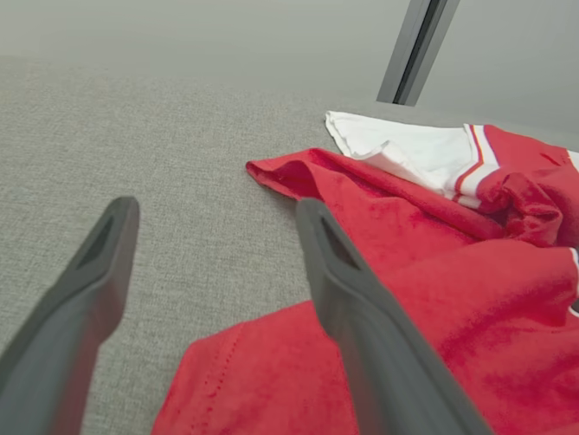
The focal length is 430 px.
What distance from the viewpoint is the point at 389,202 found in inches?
10.10

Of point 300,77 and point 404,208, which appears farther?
point 300,77

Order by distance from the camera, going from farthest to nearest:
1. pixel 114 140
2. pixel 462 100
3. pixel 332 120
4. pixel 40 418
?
pixel 462 100 → pixel 332 120 → pixel 114 140 → pixel 40 418

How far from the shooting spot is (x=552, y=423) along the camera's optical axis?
182 mm

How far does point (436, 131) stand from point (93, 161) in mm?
279

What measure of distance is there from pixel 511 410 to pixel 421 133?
240 millimetres

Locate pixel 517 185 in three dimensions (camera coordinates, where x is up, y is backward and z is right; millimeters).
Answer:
(17, -233, 117)

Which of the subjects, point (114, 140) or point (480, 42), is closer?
point (114, 140)

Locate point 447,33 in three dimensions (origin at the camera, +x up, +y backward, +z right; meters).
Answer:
(0.296, -0.691, 0.253)

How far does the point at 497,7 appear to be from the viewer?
663mm

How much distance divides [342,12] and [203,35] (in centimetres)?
21.8

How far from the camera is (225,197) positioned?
0.828ft

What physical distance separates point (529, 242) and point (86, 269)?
0.725ft

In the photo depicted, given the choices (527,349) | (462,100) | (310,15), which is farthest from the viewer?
(462,100)

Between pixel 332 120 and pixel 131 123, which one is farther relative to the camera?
pixel 332 120

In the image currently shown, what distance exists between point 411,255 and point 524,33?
625mm

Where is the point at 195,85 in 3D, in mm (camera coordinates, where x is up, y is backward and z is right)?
(124, -382, -87)

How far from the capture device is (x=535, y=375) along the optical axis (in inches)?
7.30

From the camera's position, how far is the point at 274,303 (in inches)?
7.92

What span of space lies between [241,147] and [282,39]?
1.404ft

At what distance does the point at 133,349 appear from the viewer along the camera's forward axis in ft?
0.56

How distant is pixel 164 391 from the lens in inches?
6.38

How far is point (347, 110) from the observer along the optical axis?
1.302ft
